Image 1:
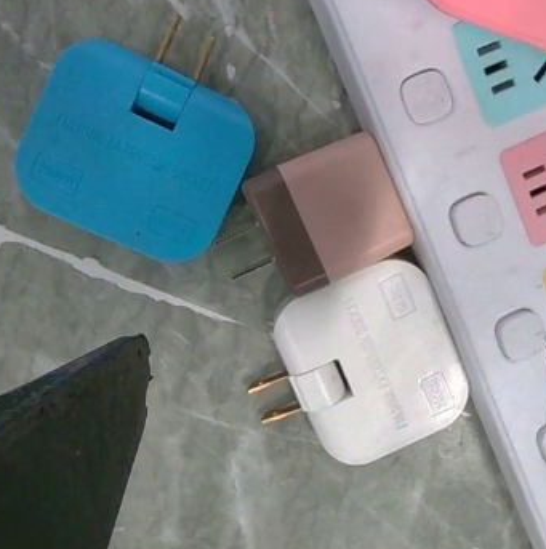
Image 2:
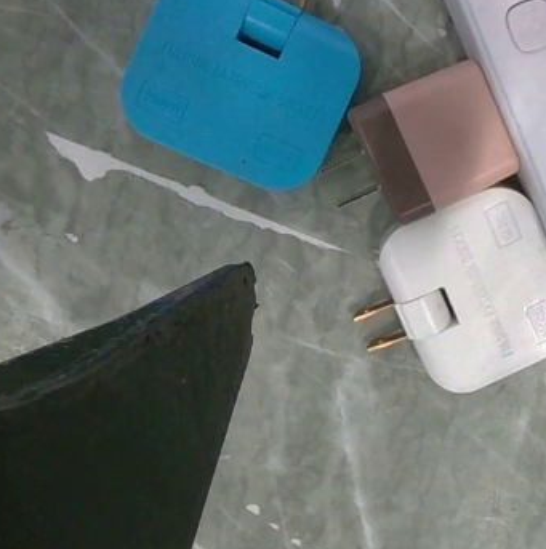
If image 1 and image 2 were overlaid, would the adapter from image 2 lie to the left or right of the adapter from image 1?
Right
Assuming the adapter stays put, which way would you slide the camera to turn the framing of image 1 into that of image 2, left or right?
Left
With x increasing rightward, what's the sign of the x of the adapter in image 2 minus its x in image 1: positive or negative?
Positive
